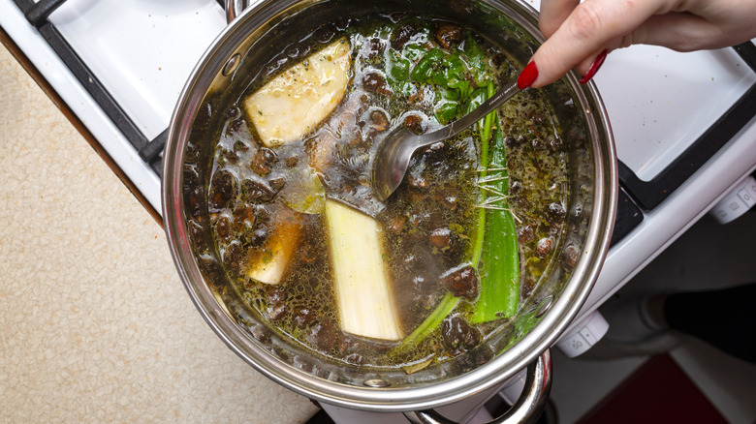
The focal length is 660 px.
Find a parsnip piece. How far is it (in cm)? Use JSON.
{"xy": [361, 274], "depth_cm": 40.7}
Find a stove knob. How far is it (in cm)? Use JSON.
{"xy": [583, 335], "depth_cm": 44.1}
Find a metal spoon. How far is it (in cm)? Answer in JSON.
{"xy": [411, 141], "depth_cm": 39.9}
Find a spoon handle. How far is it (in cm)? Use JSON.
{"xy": [471, 115], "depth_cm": 37.8}
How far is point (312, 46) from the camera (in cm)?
41.1
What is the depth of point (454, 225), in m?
0.410
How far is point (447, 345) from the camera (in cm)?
40.4
